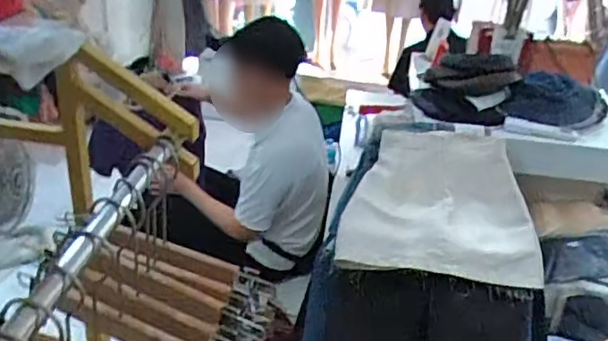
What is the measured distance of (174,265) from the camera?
66.3 cm

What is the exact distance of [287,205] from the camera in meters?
1.65

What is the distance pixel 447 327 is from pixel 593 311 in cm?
35.4

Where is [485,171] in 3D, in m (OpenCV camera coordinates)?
(0.416, 0.003, 1.352)

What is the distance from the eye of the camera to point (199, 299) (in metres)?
0.62

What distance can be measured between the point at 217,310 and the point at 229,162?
1.15 meters

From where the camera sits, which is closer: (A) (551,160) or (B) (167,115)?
(A) (551,160)

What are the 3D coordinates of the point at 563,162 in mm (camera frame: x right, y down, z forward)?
(620, -20, 1405)

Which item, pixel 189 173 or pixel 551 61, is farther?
pixel 189 173

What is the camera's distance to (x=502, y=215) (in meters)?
1.33

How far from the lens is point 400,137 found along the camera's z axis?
1.36 meters

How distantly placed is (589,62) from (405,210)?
695 millimetres

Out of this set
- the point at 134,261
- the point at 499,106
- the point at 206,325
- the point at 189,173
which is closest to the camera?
the point at 206,325

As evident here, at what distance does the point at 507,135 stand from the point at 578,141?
16.5 cm

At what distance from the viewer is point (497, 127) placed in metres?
1.41

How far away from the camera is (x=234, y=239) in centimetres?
167.1

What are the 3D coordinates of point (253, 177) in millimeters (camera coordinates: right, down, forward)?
(-139, 18, 1615)

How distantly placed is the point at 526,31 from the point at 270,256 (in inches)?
37.23

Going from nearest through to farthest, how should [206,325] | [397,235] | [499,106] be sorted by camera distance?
[206,325] < [397,235] < [499,106]

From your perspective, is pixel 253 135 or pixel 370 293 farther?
pixel 253 135

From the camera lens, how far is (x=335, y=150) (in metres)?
2.18

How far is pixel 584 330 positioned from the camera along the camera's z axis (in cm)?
138.5

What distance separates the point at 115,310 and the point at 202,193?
959mm
